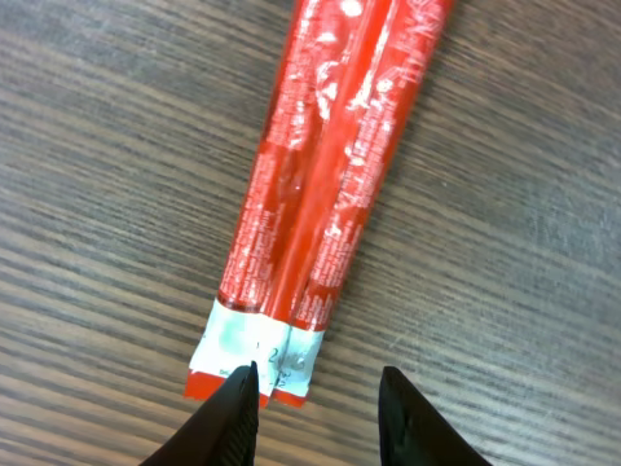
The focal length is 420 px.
[INFO] more distant: the spot at pixel 414,66 or the spot at pixel 404,272: spot at pixel 404,272
[INFO] line length the spot at pixel 582,237 to the spot at pixel 404,272 (cm): 4.4
[INFO] 3D dist the spot at pixel 219,58 to the spot at pixel 522,205 (cm): 7.7
[INFO] camera depth of the spot at pixel 522,205 (cm): 9.8
[INFO] depth of the spot at pixel 582,237 (cm): 10.0
[INFO] camera depth of the spot at pixel 498,209 (cm): 9.9
